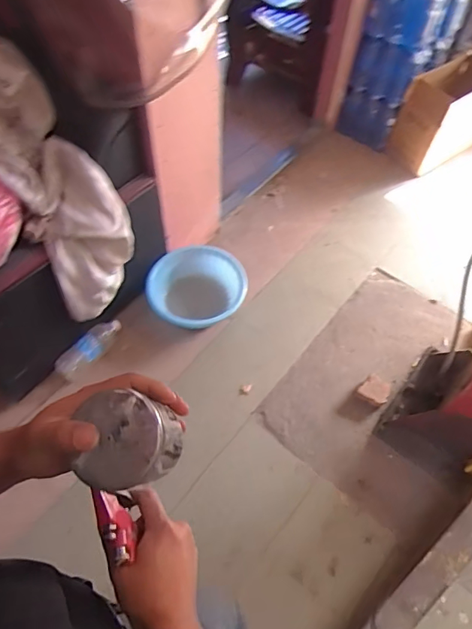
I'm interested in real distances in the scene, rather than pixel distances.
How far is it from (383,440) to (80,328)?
1.100m

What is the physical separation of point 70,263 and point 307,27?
1742 mm

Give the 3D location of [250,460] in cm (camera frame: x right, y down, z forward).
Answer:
(4.8, 50.0, 160.9)

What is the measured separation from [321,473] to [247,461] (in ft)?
0.831

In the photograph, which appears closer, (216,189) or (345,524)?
(345,524)

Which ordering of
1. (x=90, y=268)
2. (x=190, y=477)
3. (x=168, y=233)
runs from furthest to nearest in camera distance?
(x=168, y=233)
(x=190, y=477)
(x=90, y=268)

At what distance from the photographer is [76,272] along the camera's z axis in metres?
1.412

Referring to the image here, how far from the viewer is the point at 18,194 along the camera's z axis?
4.197 feet

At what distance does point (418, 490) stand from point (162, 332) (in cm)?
103.8

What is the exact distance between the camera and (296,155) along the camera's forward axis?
7.745 feet

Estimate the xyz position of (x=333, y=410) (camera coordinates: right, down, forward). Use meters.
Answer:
(0.350, 0.345, 1.692)

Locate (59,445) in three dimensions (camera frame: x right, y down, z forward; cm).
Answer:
(-13.7, 10.2, 36.4)

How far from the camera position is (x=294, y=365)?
1772 millimetres

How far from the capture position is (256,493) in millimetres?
1556

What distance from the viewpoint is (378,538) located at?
1.454m

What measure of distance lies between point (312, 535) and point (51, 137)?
1.401m

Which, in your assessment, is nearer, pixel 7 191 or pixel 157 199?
pixel 7 191

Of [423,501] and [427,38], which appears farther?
[427,38]

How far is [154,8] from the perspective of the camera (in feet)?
3.682

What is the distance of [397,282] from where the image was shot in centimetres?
200.6

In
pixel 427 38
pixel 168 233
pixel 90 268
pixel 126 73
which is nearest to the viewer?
pixel 126 73

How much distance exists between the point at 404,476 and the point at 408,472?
19 millimetres

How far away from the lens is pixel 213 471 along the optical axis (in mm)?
1599
